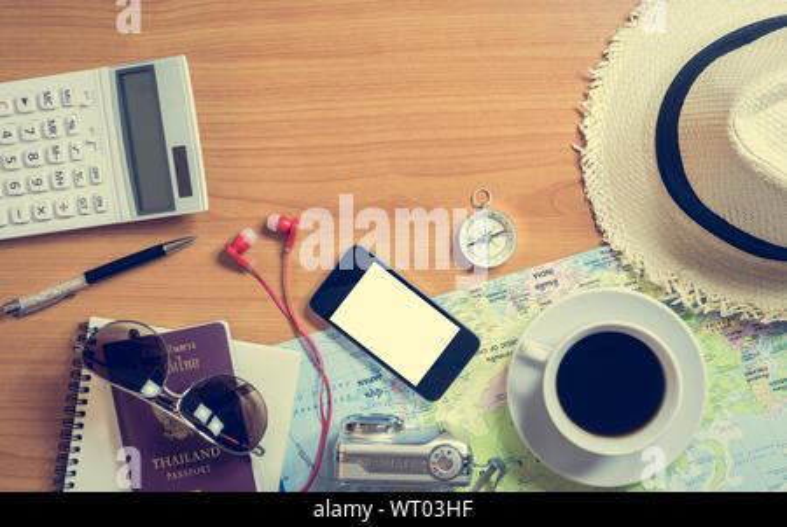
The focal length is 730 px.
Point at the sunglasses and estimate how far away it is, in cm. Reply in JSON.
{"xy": [193, 407], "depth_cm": 52.3}
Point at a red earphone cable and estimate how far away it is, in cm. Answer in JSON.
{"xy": [312, 356], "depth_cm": 54.0}
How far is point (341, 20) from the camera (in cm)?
53.3
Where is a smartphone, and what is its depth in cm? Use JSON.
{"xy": [394, 323], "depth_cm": 53.4}
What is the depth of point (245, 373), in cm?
54.2
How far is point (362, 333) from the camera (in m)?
0.535
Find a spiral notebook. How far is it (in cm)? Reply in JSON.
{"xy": [111, 431], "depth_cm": 54.4}
